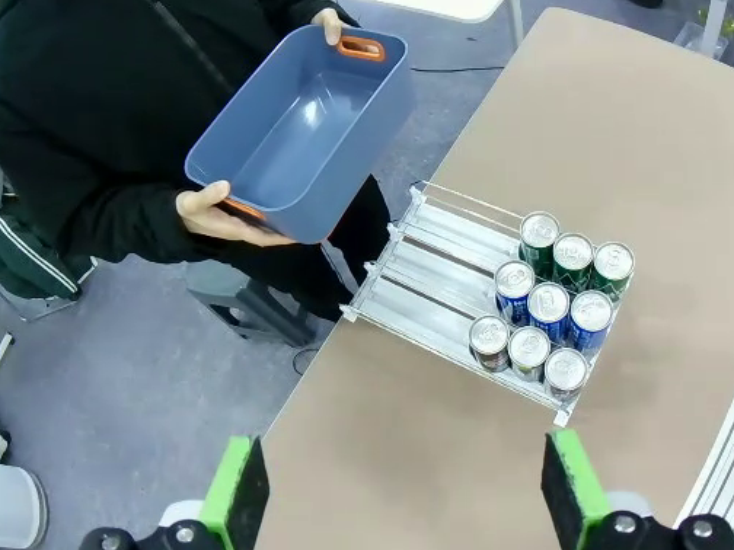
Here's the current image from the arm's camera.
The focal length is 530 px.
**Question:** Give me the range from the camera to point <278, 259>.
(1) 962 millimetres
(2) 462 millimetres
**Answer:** 1

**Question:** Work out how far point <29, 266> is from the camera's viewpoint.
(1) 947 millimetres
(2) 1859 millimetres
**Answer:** 2

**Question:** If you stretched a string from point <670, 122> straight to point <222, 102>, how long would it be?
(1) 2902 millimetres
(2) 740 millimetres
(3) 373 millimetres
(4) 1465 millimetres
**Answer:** 2

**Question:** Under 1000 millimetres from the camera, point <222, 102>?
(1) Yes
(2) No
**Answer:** 1

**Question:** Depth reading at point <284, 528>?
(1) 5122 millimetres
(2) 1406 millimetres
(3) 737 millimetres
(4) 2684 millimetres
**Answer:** 3

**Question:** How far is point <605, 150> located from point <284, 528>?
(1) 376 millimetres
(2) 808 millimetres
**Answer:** 2

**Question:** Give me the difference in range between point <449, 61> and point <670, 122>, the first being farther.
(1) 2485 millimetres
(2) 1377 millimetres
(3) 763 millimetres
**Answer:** 2

